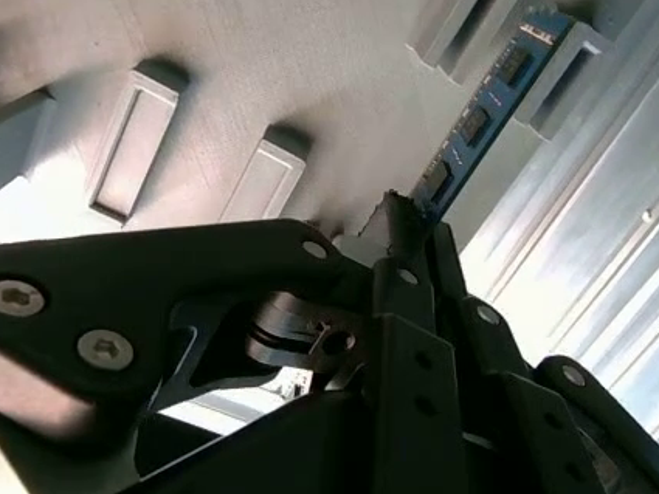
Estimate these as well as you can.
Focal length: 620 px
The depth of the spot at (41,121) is 22.4 cm.
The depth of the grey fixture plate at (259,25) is 20.9 cm.
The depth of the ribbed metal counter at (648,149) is 23.1 cm.
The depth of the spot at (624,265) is 25.4 cm.
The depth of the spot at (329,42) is 21.1 cm.
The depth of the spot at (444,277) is 13.3 cm.
